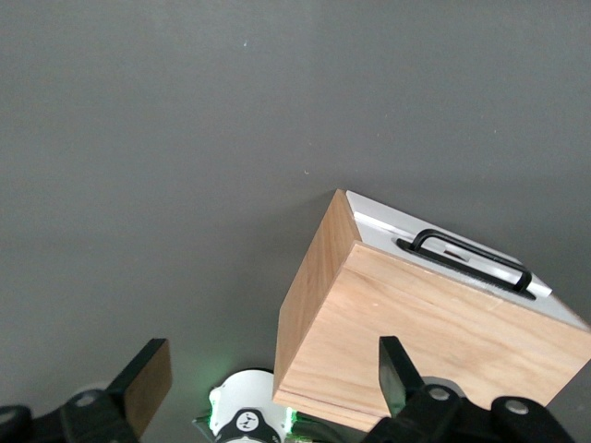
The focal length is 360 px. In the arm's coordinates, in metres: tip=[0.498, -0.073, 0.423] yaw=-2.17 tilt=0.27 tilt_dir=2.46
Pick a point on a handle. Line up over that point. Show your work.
Handle: pixel (413, 248)
Where the gripper would land: (297, 169)
Gap right in the picture ≈ 0.145 m
Gap up in the picture ≈ -0.069 m
Picture right, in the arm's axes = (cos(yaw), sin(yaw)) = (cos(-2.17), sin(-2.17)) = (-0.564, -0.826)
Picture up, in the arm's axes = (-sin(yaw), cos(yaw)) = (0.826, -0.564)
Move = gap right × picture right + gap up × picture up = 0.145 × (-0.564, -0.826) + (-0.069) × (0.826, -0.564) = (-0.139, -0.081) m
Goal = tip + move = (0.498, -0.073) + (-0.139, -0.081) = (0.359, -0.154) m
Distance to move = √((-0.139)² + (-0.081)²) = 0.161 m
Lined up before moving (within 0.02 m)? 0.161 ≥ 0.02, so no
